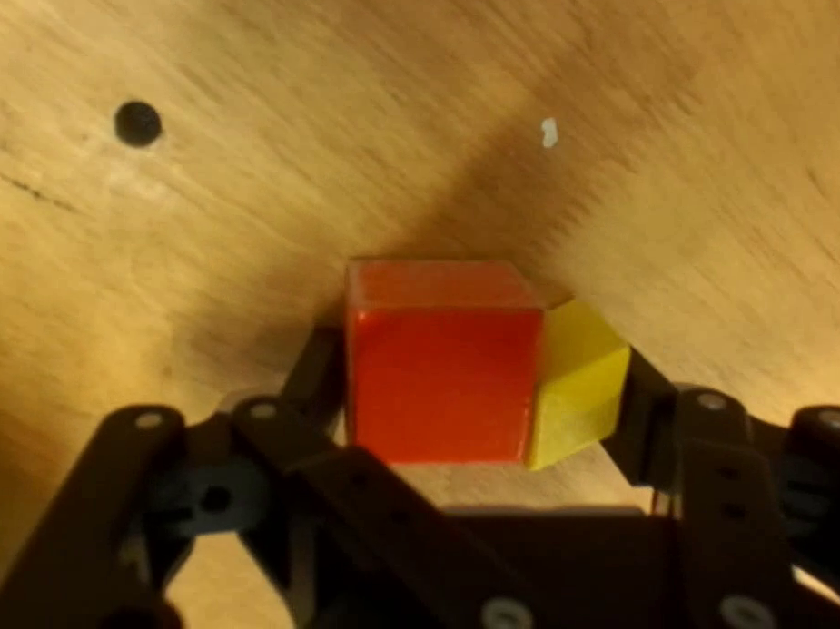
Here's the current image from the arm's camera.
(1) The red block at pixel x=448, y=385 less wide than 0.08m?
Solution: yes
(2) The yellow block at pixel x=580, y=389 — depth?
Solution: 0.137m
